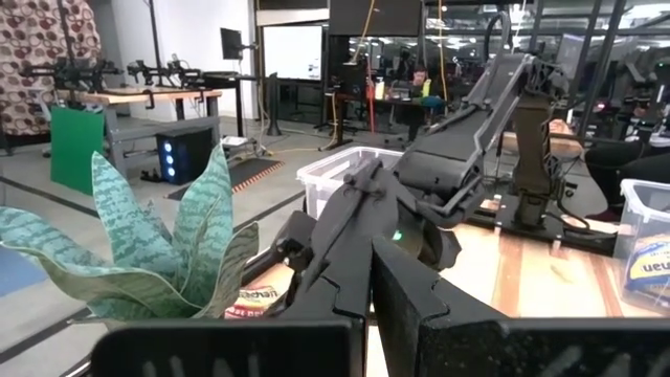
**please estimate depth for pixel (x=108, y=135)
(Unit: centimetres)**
331.6 centimetres or so.

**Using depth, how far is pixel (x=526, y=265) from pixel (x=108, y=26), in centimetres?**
Straight line: 577.6 centimetres.

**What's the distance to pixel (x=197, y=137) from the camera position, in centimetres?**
It's 375.3 centimetres away.

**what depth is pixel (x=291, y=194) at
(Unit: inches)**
Looks like 137.3 inches.

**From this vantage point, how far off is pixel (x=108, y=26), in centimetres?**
Maybe 456.3 centimetres.

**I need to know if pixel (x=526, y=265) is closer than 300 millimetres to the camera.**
no

